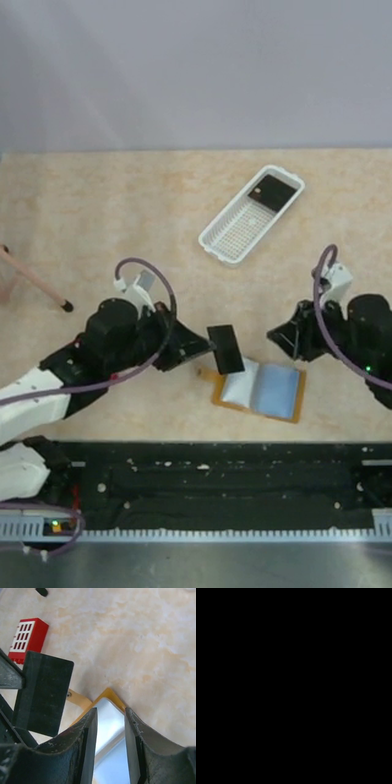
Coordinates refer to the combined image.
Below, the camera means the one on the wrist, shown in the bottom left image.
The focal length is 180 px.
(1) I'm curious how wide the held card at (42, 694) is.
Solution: 5 cm
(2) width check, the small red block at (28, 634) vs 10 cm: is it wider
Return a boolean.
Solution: false
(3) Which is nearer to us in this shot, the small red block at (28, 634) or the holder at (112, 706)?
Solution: The holder sits closer.
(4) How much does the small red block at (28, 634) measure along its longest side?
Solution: Approximately 11 cm.
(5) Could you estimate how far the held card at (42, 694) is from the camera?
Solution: Looks like 19 cm.
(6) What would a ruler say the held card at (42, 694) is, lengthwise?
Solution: It measures roughly 8 cm.
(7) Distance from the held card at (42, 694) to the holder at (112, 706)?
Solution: roughly 10 cm
